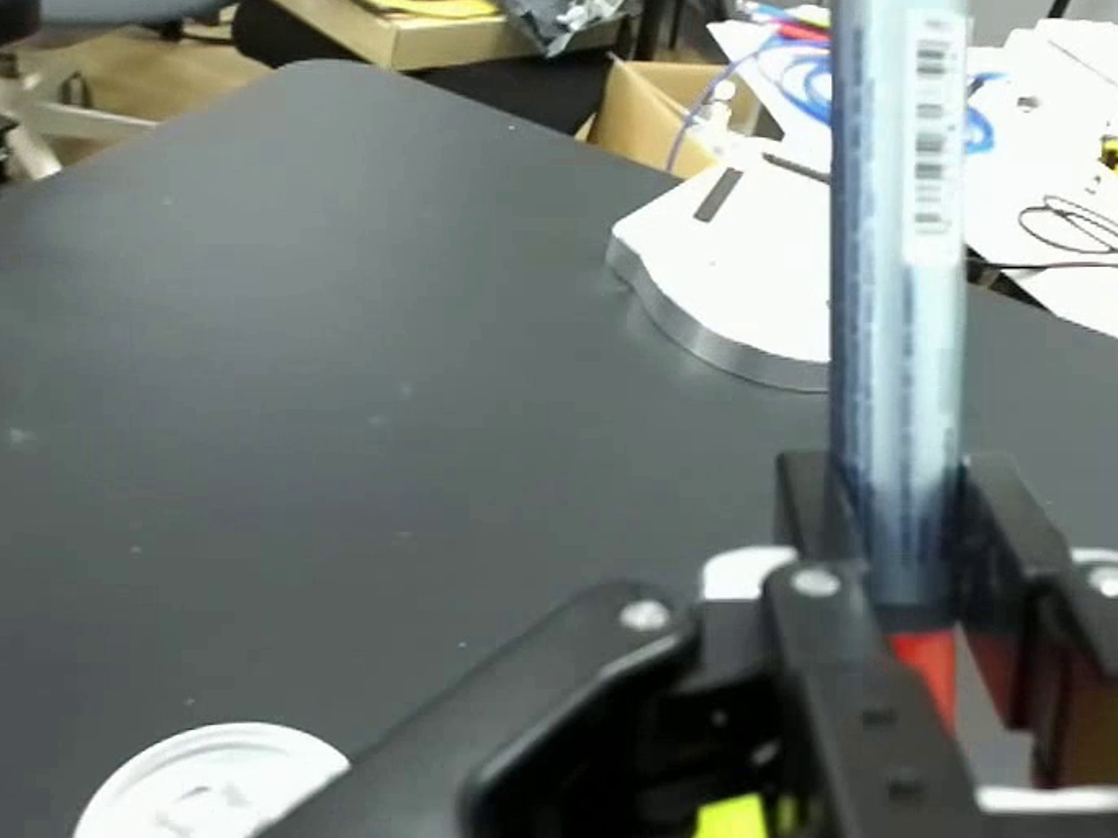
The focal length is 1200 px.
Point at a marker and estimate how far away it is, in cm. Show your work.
Location: (897, 272)
Opposite edges: (830, 319), (965, 321)
Apparent size = sqrt((965 - 830)**2 + (321 - 319)**2) = 135 px
Physical size ~ 1.8 cm
Distance from the camera = focal length * physical size / apparent size = 1200 * 1.8 / 135 = 16.0 cm
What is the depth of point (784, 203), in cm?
73.7
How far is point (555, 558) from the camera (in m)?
0.459
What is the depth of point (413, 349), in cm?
54.5
